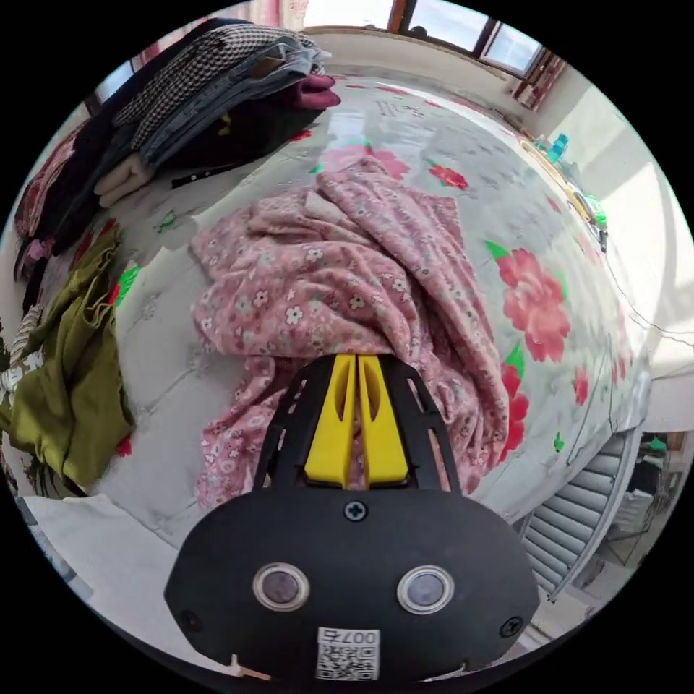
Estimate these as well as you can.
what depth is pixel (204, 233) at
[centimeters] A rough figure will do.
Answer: 18 cm
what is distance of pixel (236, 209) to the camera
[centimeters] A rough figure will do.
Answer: 19 cm
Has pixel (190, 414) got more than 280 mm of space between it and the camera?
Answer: no
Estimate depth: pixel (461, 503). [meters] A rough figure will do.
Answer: 0.04 m
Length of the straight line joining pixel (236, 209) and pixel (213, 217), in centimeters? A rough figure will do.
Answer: 3 cm
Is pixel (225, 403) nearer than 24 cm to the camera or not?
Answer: yes
